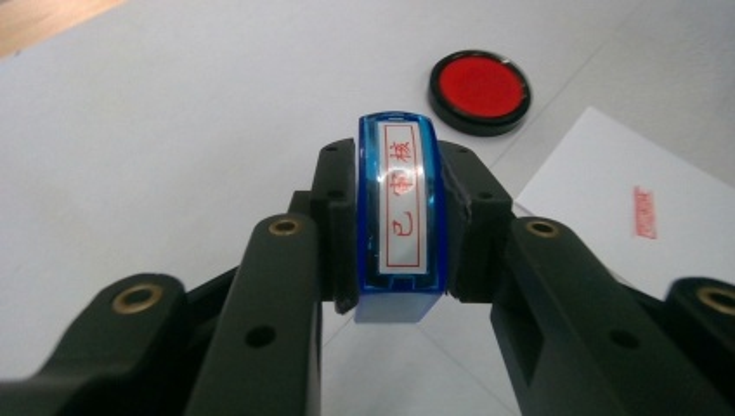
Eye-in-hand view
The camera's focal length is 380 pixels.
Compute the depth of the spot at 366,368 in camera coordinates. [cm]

Roughly 17.7 centimeters

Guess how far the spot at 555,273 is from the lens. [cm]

Roughly 6.6 centimeters

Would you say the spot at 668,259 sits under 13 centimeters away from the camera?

No

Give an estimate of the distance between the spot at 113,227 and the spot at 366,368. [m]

Roughly 0.154 meters

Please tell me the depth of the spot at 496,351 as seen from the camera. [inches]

Roughly 7.2 inches

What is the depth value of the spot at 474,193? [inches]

Roughly 3.3 inches

